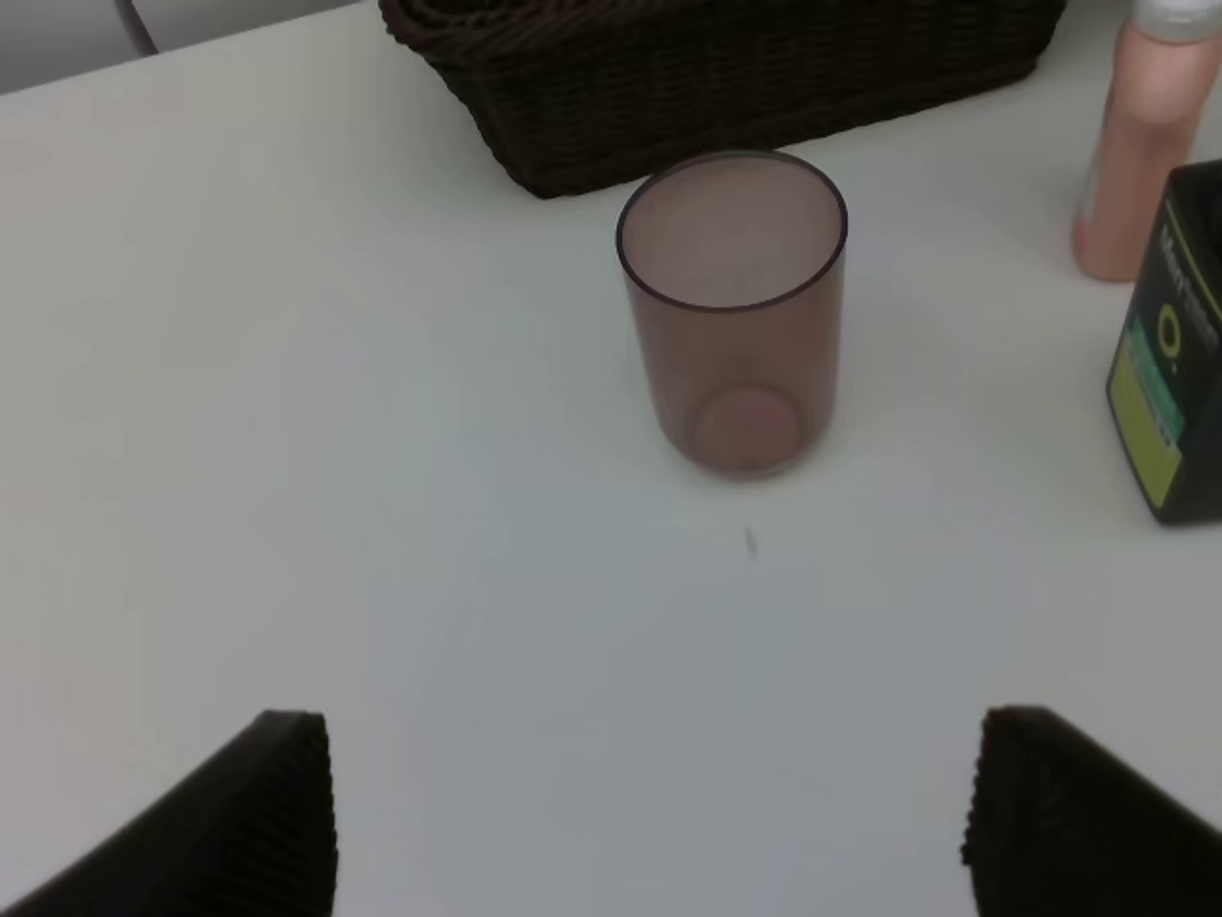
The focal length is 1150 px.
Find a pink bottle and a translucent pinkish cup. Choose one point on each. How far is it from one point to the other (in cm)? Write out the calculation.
Pink bottle: at (1169, 48), depth ≈ 35.4 cm
Translucent pinkish cup: at (732, 239), depth ≈ 37.3 cm
Difference in the image plane ≈ 14.1 cm
Depth difference = 37.3 - 35.4 = 1.9 cm
Total distance = √(difference in the image plane² + depth difference²) = √(14.1² + 1.9²) = 14.2 cm
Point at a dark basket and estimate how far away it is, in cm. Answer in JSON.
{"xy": [587, 94], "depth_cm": 43.7}
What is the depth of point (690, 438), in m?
0.382
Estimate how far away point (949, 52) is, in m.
0.468
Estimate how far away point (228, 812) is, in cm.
9.7
